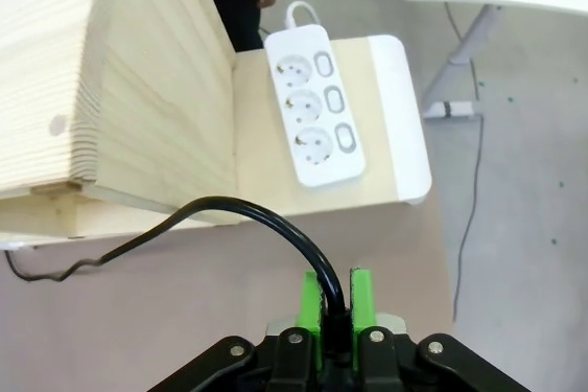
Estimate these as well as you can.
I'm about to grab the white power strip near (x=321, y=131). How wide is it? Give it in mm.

Approximately 68 millimetres

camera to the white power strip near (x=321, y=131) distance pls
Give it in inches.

Approximately 14 inches

